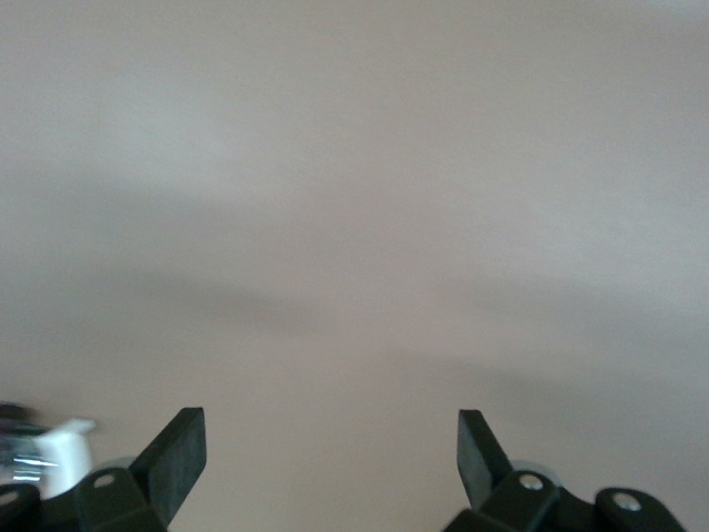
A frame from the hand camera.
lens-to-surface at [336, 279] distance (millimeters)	375
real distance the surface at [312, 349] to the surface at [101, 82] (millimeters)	293
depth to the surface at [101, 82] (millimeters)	364
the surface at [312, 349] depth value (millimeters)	384
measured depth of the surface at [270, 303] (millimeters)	380
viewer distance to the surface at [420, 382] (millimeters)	383
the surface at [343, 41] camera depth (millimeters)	350
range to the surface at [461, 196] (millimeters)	361
